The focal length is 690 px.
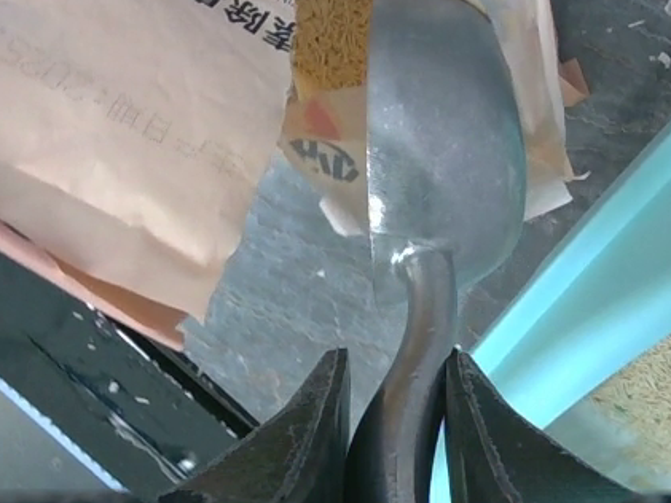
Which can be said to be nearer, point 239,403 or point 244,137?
point 244,137

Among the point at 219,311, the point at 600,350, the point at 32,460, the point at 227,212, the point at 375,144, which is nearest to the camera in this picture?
the point at 375,144

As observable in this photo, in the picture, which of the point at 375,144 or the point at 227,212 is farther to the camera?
the point at 227,212

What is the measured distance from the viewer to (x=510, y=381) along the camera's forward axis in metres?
0.302

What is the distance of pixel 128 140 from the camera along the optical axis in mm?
187

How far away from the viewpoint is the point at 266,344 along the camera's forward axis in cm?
47.7

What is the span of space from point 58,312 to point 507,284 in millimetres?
332

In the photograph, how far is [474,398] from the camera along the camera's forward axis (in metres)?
0.110

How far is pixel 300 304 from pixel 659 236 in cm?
25.7

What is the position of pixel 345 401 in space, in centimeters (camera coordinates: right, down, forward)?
(0.2, 2.7, 12.2)

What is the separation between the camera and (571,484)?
0.075 meters

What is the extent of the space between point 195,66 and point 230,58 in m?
0.010

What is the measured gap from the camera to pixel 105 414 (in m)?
0.542

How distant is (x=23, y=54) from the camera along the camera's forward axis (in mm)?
187

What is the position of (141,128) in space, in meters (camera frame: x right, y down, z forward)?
(-0.050, -0.032, 0.188)

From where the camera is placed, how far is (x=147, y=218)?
0.610ft

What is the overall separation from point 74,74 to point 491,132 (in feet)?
0.358

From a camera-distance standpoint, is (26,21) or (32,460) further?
(32,460)

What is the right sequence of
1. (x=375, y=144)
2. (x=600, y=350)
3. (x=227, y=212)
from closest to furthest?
(x=375, y=144), (x=227, y=212), (x=600, y=350)

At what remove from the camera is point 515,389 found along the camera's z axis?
0.974 feet

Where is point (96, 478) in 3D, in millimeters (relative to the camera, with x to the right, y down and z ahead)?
(-192, 185, 569)

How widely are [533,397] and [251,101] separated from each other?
0.175m

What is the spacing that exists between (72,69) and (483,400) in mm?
141
